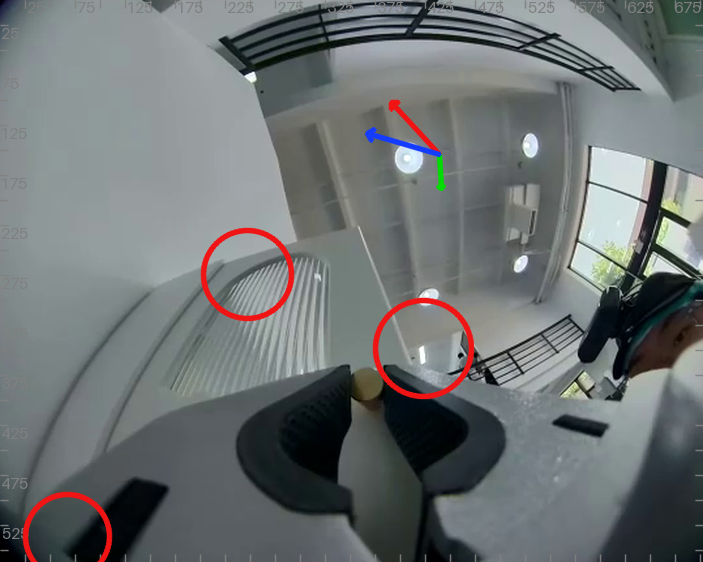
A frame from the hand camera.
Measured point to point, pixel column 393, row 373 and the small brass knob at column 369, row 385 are 0.02 m apart.
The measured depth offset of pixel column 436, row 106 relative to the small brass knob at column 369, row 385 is 3.00 m.
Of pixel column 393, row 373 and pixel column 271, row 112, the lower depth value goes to pixel column 393, row 373.
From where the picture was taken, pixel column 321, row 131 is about 3.51 m away.
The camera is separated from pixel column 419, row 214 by 4.52 m.
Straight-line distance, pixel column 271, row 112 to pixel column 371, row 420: 3.75 m.
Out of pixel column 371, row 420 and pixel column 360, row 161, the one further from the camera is pixel column 360, row 161.
